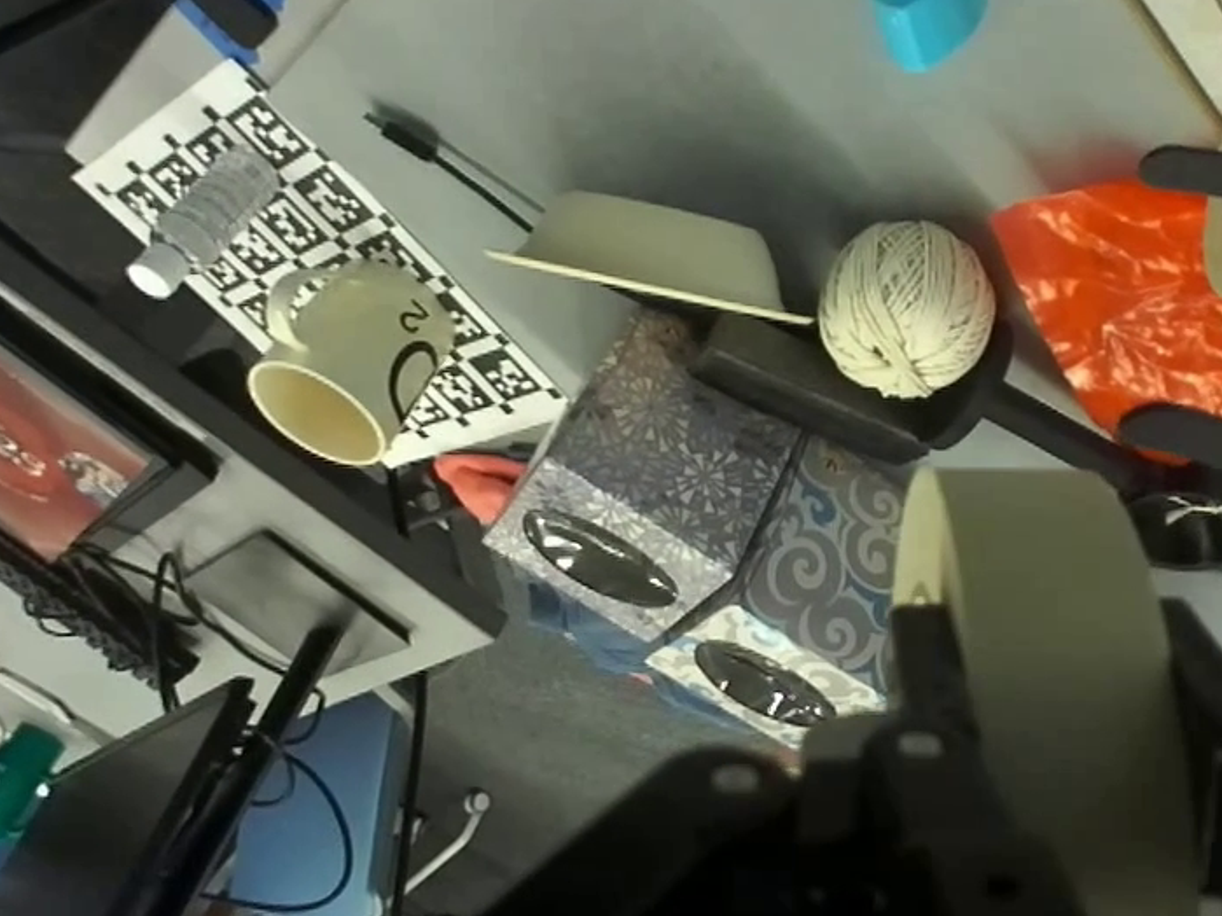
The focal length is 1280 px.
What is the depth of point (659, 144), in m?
0.630
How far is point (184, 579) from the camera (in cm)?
129.9
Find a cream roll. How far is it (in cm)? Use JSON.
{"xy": [1067, 679], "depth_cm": 15.4}
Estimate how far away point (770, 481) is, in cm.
69.4
